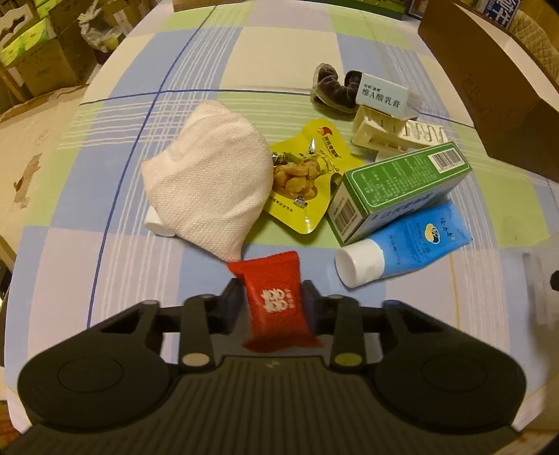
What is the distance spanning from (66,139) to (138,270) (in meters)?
0.20

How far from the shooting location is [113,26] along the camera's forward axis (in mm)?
622

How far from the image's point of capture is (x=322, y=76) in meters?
0.22

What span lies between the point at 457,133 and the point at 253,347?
32.3 centimetres

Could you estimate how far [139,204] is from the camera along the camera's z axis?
194 millimetres

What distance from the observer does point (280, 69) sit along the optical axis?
0.897 feet

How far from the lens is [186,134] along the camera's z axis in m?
0.15

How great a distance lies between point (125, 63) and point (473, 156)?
1.581ft

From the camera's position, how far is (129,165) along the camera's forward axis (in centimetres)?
21.1

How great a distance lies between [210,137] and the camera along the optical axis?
14.8 cm

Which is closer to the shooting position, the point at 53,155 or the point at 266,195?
the point at 266,195

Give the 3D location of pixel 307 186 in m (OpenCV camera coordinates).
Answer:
(0.024, -0.026, 0.183)

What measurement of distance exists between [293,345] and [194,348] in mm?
85

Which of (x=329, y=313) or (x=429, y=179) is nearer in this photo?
(x=329, y=313)

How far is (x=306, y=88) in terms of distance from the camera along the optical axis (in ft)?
0.85

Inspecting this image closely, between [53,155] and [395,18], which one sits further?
[395,18]

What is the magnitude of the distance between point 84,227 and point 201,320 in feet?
0.57

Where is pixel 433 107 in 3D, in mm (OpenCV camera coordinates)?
(205, -147, 266)

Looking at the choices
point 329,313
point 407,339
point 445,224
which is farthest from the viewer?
point 445,224

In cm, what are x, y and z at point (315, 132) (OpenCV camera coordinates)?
(3.7, -7.9, 21.9)

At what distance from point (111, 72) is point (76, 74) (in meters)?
0.77

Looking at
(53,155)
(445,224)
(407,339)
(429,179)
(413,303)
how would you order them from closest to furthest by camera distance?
1. (407,339)
2. (429,179)
3. (413,303)
4. (445,224)
5. (53,155)

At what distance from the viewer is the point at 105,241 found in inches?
7.02
